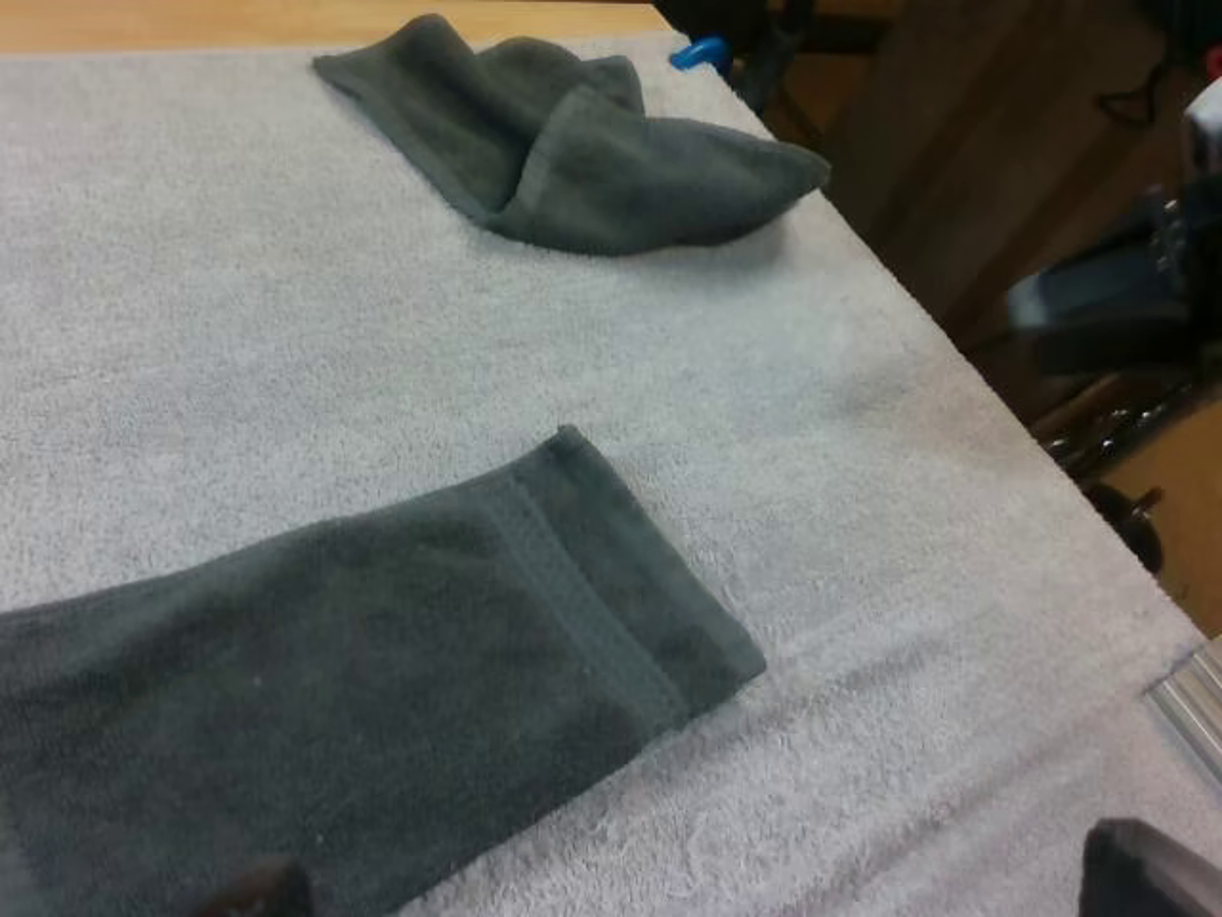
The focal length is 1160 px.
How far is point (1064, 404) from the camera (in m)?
1.172
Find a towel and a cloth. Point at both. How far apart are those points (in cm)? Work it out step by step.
Towel: pixel (363, 696), depth ≈ 40.7 cm
Cloth: pixel (537, 138), depth ≈ 60.8 cm
Difference in the image plane ≈ 25.7 cm
Depth difference = 60.8 - 40.7 = 20.1 cm
Total distance = √(difference in the image plane² + depth difference²) = √(25.7² + 20.1²) = 32.6 cm
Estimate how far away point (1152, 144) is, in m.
1.252
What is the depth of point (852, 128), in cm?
163.0
